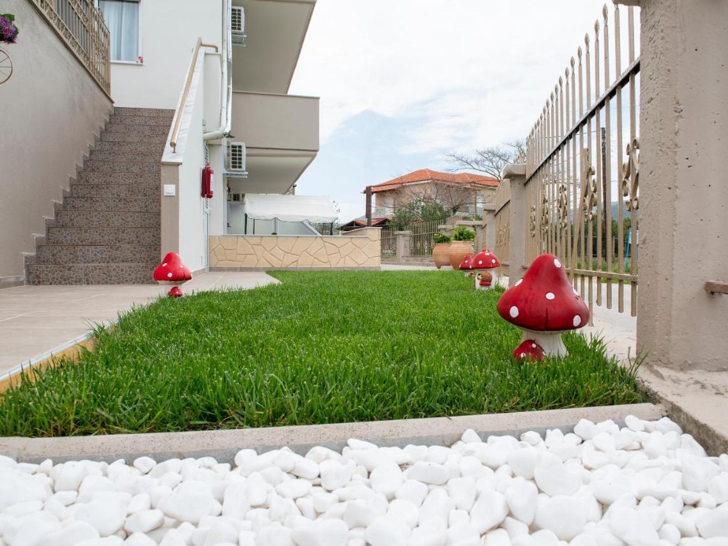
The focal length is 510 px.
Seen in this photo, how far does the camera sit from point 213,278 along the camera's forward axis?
921 centimetres

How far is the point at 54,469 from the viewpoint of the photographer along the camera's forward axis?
144cm

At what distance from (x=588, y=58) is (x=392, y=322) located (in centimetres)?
226

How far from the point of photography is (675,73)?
200 centimetres

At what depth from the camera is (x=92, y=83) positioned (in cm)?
967

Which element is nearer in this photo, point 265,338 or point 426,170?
point 265,338

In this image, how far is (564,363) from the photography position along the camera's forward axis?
7.11 feet

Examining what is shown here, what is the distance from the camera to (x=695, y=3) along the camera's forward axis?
6.53ft

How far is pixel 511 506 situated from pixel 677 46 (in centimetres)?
187

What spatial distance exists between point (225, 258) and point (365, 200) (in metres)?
25.7

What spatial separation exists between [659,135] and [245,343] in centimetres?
220

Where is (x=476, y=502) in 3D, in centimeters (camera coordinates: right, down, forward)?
(28, 56, 125)

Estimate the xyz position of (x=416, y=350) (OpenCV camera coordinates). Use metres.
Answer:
(0.26, 0.38, 2.53)

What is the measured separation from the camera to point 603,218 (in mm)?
3809

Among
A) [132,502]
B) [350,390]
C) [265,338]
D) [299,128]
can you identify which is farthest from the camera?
[299,128]

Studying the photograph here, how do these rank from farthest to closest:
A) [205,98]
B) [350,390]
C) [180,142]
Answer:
1. [205,98]
2. [180,142]
3. [350,390]

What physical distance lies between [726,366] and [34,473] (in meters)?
2.44

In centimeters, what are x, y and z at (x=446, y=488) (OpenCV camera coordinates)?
(22, 57, 136)

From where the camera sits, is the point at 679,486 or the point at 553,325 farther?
the point at 553,325

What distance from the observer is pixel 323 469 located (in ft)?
4.66

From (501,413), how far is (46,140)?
8047 millimetres

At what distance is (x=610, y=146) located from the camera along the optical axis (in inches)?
124

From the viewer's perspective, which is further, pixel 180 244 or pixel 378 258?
pixel 378 258
